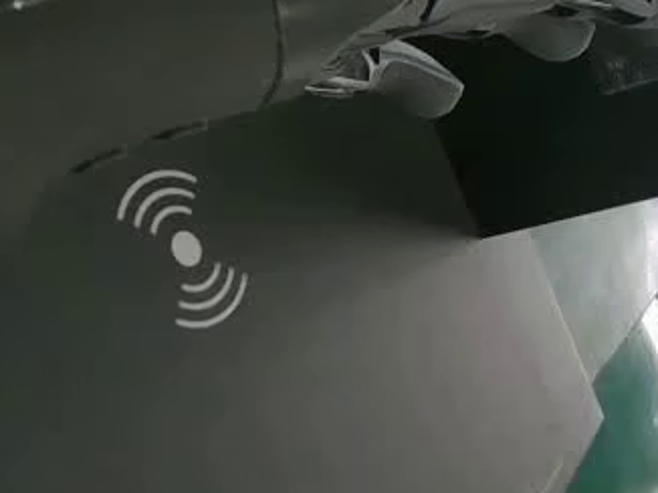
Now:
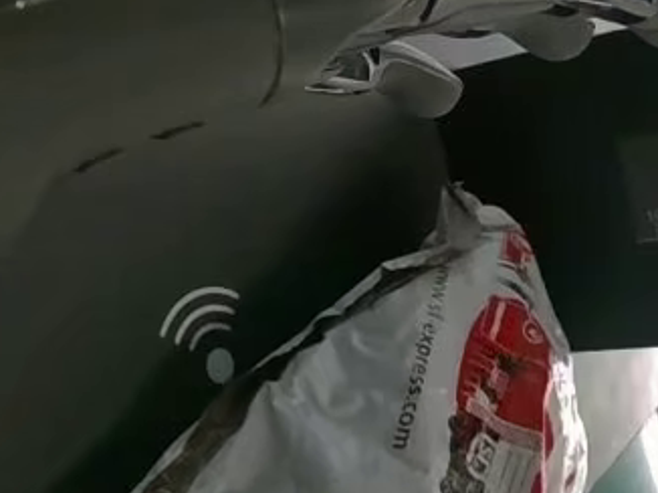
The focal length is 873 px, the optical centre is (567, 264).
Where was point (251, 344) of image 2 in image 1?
[217, 227]
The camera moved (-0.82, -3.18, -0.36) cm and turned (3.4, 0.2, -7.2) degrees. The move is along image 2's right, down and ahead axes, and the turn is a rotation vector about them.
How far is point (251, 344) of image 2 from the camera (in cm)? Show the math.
Match in image 1: (217, 227)
Lens distortion: small
With the camera's turn undone = (217, 227) rotated by (-3.4, -0.2, 7.2) degrees = (218, 235)
Parallax in y = 235 − 344 = -109 px
Pixels from centre = 235 − 264 = -29 px
Depth = (focal length × move down − pixels from centre × move ahead) / parallax = (873 × (-3.18) − (-29) × (-0.36)) / (-109) = (-2776.14 − 10.44) / (-109) = -2786.58 / (-109) = 25.6 cm
